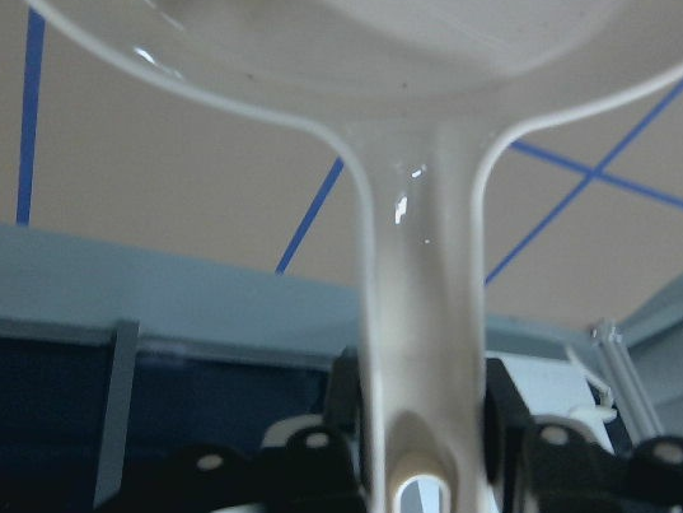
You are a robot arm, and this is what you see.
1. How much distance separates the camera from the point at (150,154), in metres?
About 0.471 metres.
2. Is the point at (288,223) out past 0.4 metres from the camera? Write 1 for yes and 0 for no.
1
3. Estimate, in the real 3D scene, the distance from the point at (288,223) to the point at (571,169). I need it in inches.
Estimated: 10.3 inches.
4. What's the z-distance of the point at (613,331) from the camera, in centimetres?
The point at (613,331) sits about 70.8 centimetres away.
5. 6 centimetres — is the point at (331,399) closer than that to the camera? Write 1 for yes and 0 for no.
0
